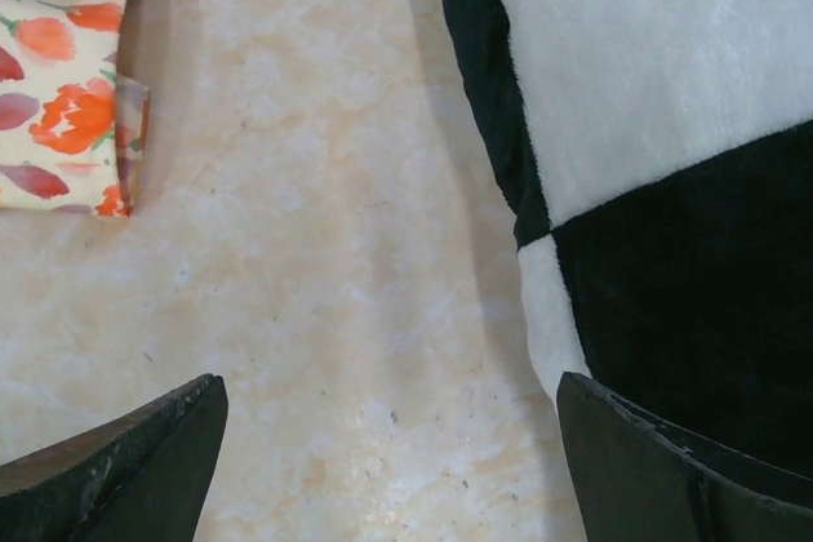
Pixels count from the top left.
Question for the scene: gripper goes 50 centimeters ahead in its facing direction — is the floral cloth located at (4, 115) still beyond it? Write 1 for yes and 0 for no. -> 0
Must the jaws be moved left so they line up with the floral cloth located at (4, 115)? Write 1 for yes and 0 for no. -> 1
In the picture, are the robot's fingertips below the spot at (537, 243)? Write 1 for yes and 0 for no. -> 1
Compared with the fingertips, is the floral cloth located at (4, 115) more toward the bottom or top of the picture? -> top
